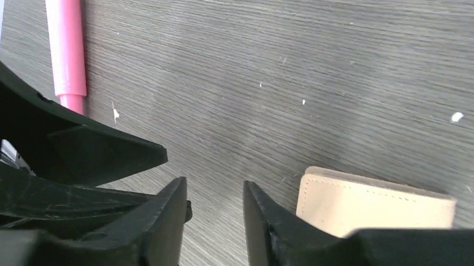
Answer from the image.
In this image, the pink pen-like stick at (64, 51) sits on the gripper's left.
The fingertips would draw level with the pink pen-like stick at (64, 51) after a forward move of 189 mm.
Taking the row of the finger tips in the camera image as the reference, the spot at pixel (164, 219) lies below it.
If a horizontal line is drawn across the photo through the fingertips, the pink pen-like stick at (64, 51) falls above it.
